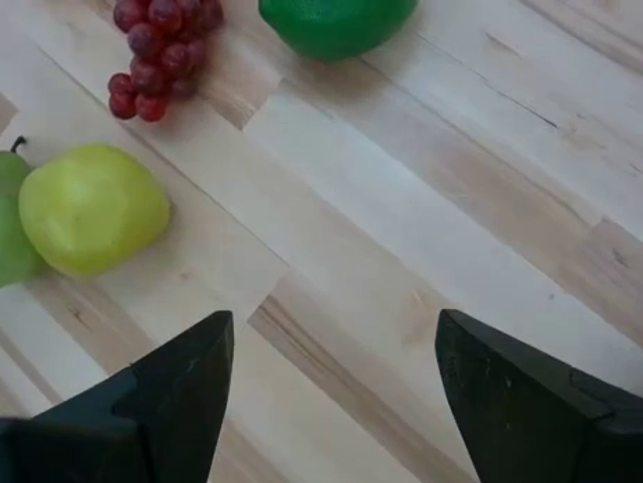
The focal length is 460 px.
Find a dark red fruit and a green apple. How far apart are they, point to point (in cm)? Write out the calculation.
Dark red fruit: pixel (145, 36), depth ≈ 24.9 cm
Green apple: pixel (92, 195), depth ≈ 23.6 cm
Offset in the image plane ≈ 9.2 cm
Depth offset = 24.9 - 23.6 = 1.3 cm
Distance = √(offset in the image plane² + depth offset²) = √(9.2² + 1.3²) = 9.3 cm
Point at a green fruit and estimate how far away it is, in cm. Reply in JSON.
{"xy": [331, 29], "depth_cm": 23.0}
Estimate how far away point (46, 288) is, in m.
0.314
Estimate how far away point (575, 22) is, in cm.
24.8
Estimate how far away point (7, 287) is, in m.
0.321
